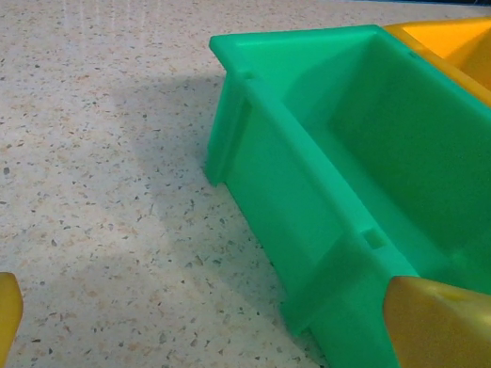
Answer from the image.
[request] Shift needed to aim at the yellow bin at x=460, y=46, excluding any forward motion?
[a] right: 191 millimetres / up: 27 millimetres
[b] left: 191 millimetres / down: 27 millimetres
[c] right: 191 millimetres / down: 27 millimetres
[d] left: 191 millimetres / up: 27 millimetres
[reply] [a]
[request] Is the green plastic bin at x=353, y=156 left or right of the robot hand?
[a] right
[b] left
[reply] [a]
[request] At what distance from the camera does the yellow bin at x=460, y=46 appear?
[a] 164 millimetres
[b] 268 millimetres
[c] 101 millimetres
[d] 62 millimetres
[reply] [b]
[request] Please estimate how far the green plastic bin at x=353, y=156 lies ahead of the gripper tips along its pointing axis.
[a] 161 millimetres
[b] 301 millimetres
[reply] [a]
